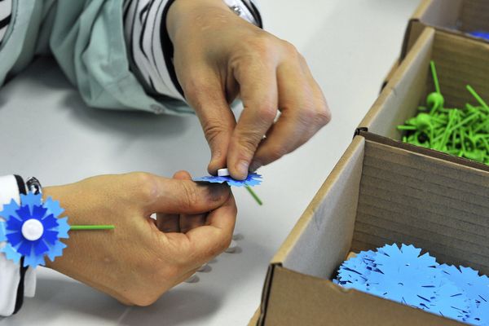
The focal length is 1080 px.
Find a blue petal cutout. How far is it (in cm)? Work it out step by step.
Pixel: (231, 181)
Endpoints: (193, 179), (261, 180)
Span in the image = √((261 - 193)² + (180 - 179)²) = 68 px
Physical span ≈ 4.2 cm
Distance = focal length · physical span / span in the image = 1080 · 4.2 / 68 = 66.7 cm
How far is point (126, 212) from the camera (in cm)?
64.5
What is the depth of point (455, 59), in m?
0.87
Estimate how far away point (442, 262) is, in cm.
72.1
